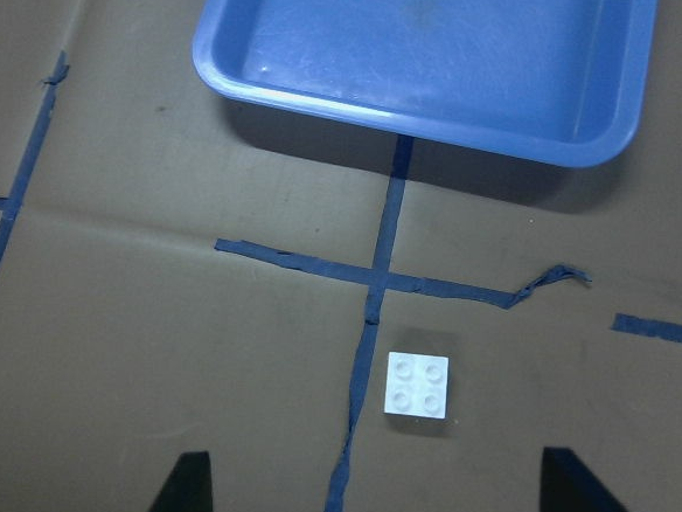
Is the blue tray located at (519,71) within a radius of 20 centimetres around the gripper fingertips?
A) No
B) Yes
A

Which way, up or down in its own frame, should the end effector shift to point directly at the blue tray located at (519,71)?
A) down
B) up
B

